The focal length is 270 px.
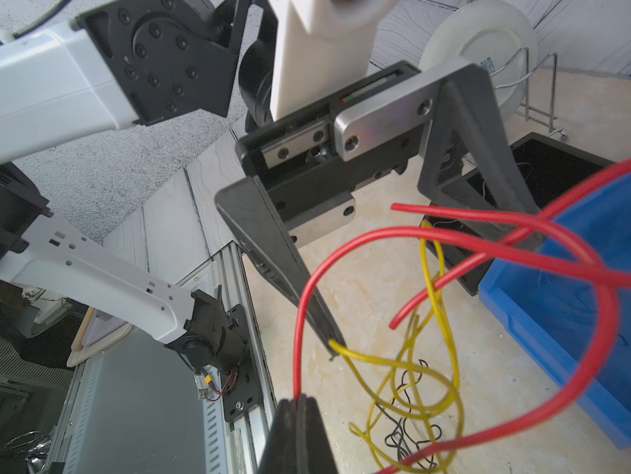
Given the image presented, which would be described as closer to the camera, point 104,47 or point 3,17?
point 104,47

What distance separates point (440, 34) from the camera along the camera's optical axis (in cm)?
40.2

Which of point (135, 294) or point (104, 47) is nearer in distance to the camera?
point (104, 47)

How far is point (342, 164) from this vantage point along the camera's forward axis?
14.3 cm

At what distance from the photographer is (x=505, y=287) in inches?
11.90

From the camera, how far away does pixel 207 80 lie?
0.525 feet

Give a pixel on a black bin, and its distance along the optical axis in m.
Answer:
(563, 149), 0.338 m

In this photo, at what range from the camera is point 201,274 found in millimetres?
651

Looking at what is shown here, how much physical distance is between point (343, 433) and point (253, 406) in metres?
0.143

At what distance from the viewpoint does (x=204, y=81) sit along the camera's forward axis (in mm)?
160

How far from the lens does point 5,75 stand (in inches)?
5.97

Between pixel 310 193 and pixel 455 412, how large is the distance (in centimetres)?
29.6

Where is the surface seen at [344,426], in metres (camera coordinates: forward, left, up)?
(0.332, -0.037, -0.227)

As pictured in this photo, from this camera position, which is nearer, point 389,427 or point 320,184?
point 320,184

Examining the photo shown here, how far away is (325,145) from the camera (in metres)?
0.137

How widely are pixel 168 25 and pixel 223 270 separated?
52.4cm

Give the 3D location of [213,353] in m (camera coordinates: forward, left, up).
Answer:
(0.383, 0.156, -0.165)

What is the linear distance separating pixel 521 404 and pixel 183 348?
0.404 metres
